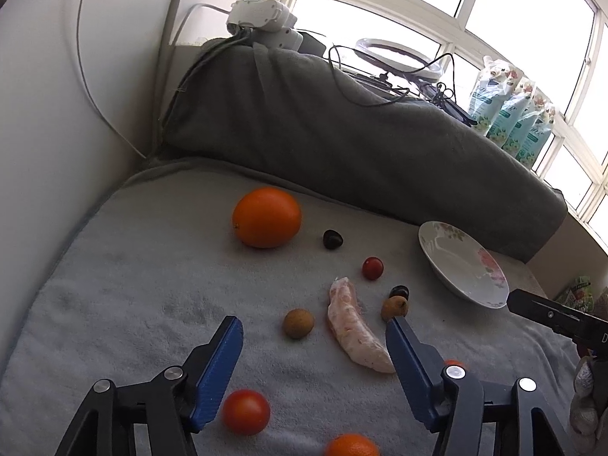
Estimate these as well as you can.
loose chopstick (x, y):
Not in view.
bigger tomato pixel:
x=244, y=412
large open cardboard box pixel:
Not visible.
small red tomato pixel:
x=372, y=268
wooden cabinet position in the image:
Wooden cabinet not found.
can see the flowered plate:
Yes.
